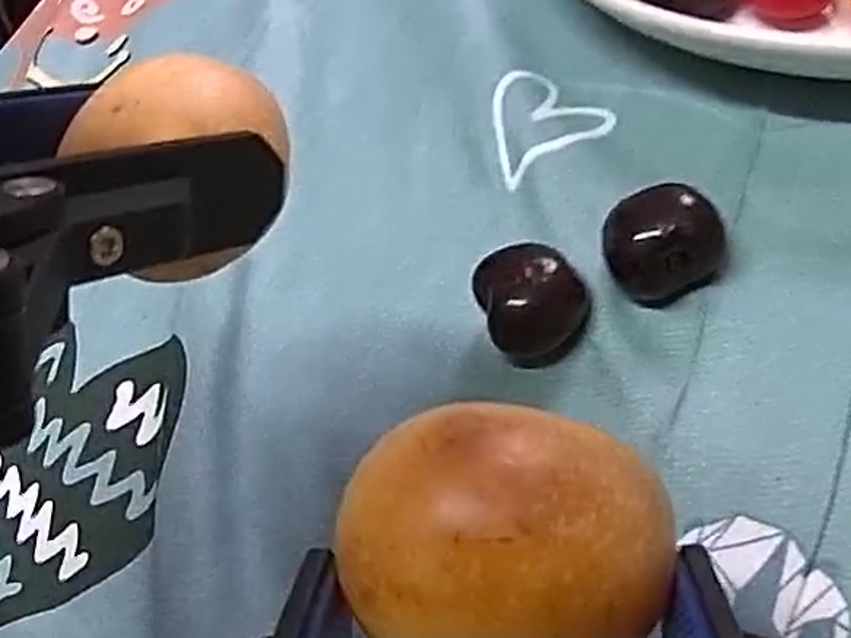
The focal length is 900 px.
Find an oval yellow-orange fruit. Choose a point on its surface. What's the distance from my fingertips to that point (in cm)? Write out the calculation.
Where the fingertips would meet: pixel (520, 592), depth ~ 12.9 cm
Oval yellow-orange fruit: pixel (504, 540), depth ~ 9.9 cm
Ahead = object depth - fingertip depth = 9.9 - 12.9 = -3.0 cm
Right of the fingertips ~ -0.2 cm
Down from the fingertips ~ -1.5 cm
Straight-line distance = sqrt(ahead**2 + right**2 + down**2) = sqrt((-3.0)**2 + (-0.2)**2 + (-1.5)**2) = 3.4 cm
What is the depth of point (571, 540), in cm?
9.9
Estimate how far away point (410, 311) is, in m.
0.264
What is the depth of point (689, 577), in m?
0.106
